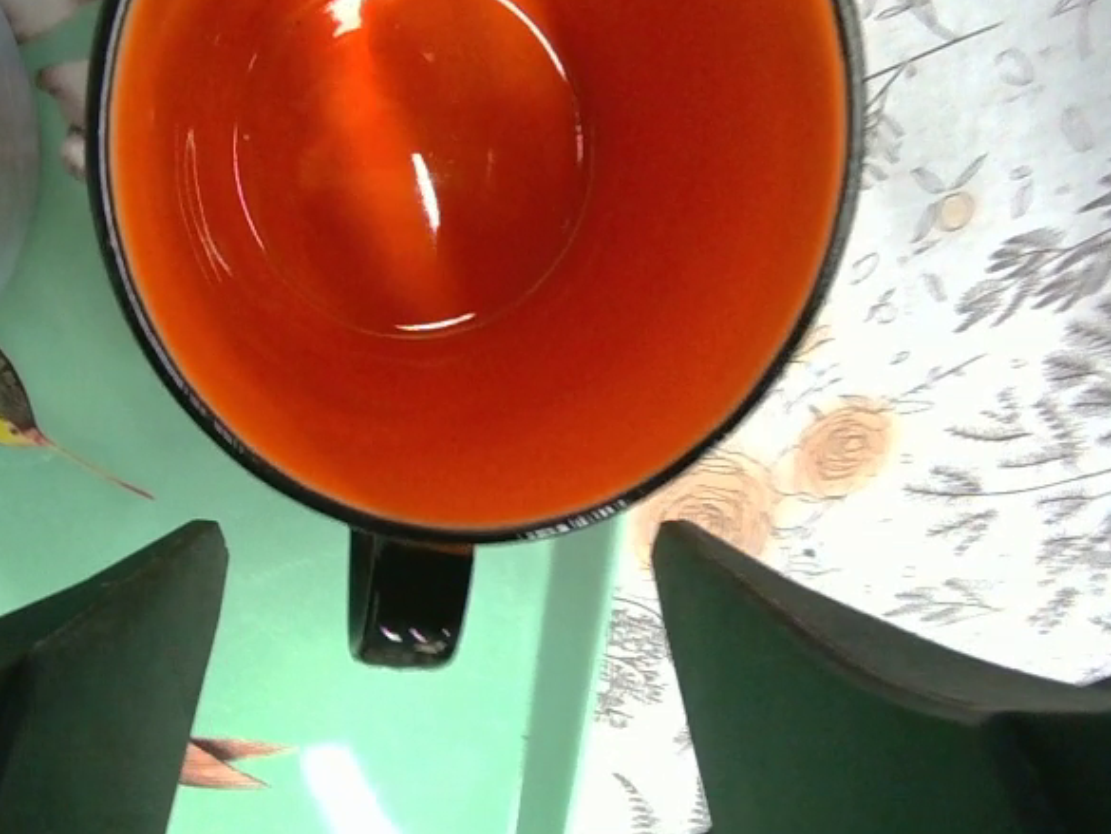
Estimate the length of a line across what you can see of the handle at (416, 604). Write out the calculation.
Physical span ≈ 1.7 cm
Opposite edges: (350, 595), (465, 611)
Span in pixels = √((465 − 350)² + (611 − 595)²) = 116 px
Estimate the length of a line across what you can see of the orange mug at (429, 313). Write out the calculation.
Physical span ≈ 8.0 cm
Opposite edges: (128, 313), (811, 313)
Span in pixels = 811 − 128 = 683 px
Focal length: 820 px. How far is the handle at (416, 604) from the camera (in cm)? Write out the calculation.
Distance from the camera = focal length × physical span / span in pixels = 820 × 1.7 / 116 = 12.0 cm
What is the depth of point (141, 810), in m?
0.109
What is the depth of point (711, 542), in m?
0.127
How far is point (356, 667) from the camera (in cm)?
20.9
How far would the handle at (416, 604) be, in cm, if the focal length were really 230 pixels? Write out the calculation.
Distance from the camera = focal length × physical span / span in pixels = 230 × 1.7 / 116 = 3.4 cm
